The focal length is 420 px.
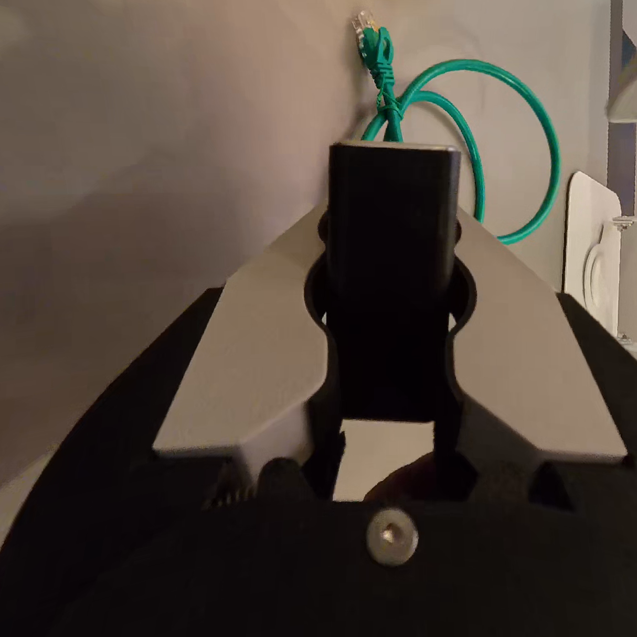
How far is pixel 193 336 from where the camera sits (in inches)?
3.48

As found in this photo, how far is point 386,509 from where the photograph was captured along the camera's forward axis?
57 millimetres

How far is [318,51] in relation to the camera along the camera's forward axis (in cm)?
19.2

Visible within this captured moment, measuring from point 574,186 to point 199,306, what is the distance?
42.3 cm

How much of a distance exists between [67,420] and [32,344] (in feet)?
0.090

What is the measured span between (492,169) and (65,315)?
279 millimetres

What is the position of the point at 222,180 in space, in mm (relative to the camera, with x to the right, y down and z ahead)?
(-38, -59, 177)

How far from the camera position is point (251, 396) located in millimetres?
76

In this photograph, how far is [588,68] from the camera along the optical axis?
0.385 metres

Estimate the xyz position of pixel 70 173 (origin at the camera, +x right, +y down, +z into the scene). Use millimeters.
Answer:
(-80, -50, 148)

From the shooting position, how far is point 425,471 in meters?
0.107

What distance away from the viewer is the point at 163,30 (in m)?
0.155

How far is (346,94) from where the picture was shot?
20.5 centimetres

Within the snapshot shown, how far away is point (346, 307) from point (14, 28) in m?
0.136

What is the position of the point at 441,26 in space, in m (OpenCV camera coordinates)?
(0.080, -0.193, 0.240)

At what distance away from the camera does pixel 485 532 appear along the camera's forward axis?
0.172 feet
